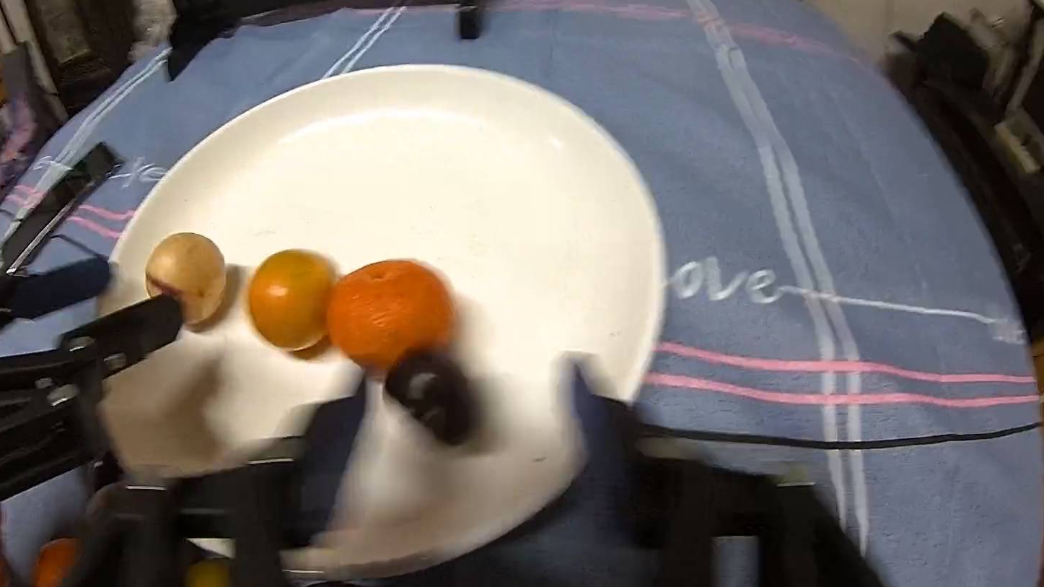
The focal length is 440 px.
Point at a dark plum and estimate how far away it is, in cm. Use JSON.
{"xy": [433, 393], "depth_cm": 12.1}
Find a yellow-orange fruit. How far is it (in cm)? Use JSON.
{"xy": [291, 297], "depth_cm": 14.8}
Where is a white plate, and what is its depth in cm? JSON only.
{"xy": [407, 157], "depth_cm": 23.4}
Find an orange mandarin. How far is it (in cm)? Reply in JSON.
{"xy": [390, 313], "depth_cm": 13.7}
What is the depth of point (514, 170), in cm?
21.5
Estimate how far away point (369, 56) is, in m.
0.342
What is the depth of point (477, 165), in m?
0.224
